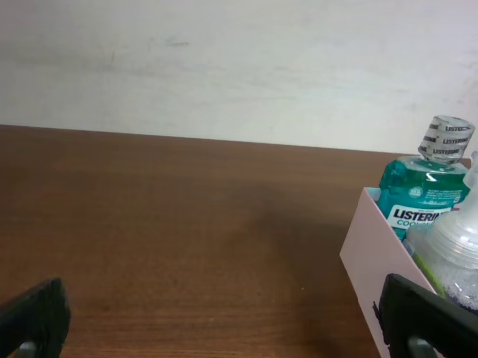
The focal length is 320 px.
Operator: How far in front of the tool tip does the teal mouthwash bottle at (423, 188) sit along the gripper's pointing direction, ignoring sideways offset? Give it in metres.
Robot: 0.178m or so.
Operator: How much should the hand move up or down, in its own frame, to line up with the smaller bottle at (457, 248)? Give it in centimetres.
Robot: Go 6.3cm down.
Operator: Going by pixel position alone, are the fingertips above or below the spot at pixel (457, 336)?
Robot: The fingertips appear above the spot at pixel (457, 336) in the image.
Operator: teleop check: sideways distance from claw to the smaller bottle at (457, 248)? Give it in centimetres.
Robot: 15.4cm right, roughly.
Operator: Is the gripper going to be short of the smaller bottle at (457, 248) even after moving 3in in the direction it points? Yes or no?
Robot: yes
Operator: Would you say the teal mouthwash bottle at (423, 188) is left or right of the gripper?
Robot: I'd say right.
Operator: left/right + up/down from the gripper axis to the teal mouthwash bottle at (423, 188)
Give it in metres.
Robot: It's 0.172m right and 0.058m down.
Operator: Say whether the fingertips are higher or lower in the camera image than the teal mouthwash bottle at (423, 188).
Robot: In the camera image, the fingertips appear lower than the teal mouthwash bottle at (423, 188).
